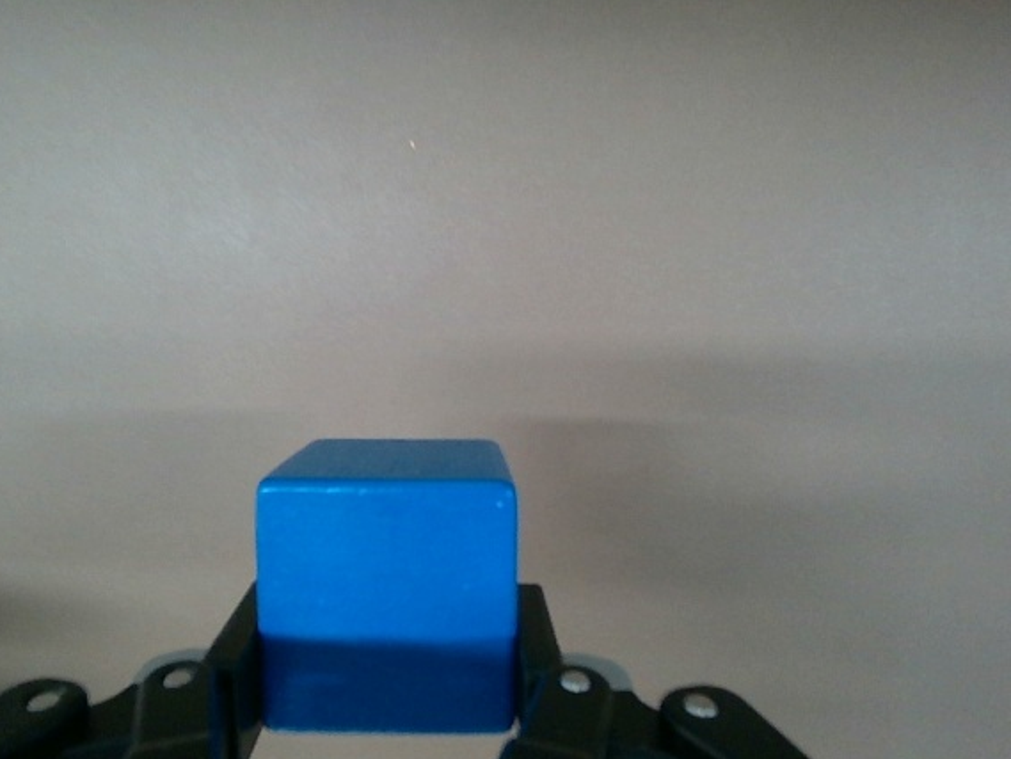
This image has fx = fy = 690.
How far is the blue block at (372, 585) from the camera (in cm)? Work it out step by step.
True span ≈ 4.9 cm
Edges: (256, 585), (516, 585)
Span in the image = 516 − 256 = 260 px
Distance = focal length × true span / span in the image = 690 × 4.9 / 260 = 13.0 cm
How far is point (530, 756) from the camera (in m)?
0.09
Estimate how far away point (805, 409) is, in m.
0.30
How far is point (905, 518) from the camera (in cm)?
30.1
